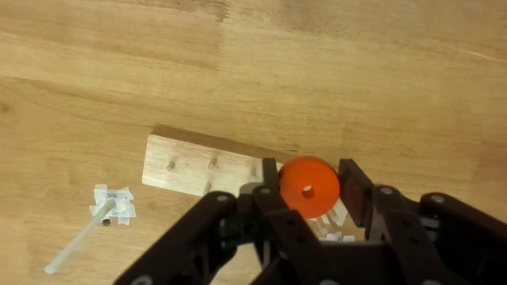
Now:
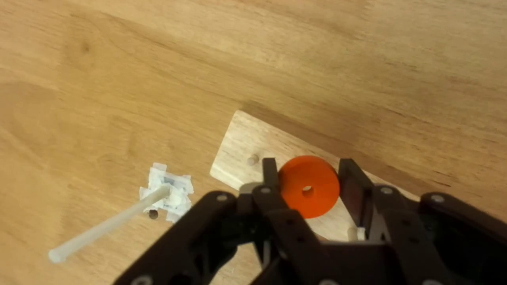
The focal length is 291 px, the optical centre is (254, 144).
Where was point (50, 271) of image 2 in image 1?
out of view
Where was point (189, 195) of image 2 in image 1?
[131, 201]
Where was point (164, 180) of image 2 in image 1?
[108, 195]
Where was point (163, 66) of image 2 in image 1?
[81, 111]
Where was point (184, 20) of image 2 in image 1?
[88, 74]
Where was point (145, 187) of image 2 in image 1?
[94, 204]
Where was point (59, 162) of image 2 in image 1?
[9, 206]
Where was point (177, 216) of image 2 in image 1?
[127, 218]
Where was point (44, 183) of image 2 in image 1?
[0, 226]
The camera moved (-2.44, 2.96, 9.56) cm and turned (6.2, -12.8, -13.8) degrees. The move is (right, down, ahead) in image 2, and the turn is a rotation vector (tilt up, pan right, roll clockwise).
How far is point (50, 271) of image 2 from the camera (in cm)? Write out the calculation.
Same point in image 1: out of view, so can't triangulate
Depth by eye ≈ 28.3 cm
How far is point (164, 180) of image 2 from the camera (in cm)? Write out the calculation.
Same point in image 1: (108, 195)
Lens distortion: small
Corrected for the turn = (108, 195) rotated by (-6.2, 12.8, 13.8) degrees = (169, 195)
Shift in y = 195 - 180 = 15 px
Pixels from centre = 195 - 144 = 51 px
Depth = (focal length · move down - pixels from centre · move ahead) / shift = (291 · 2.96 - 51 · 9.56) / 15 = (861.36 - 487.56) / 15 = 373.8 / 15 = 24.9 cm
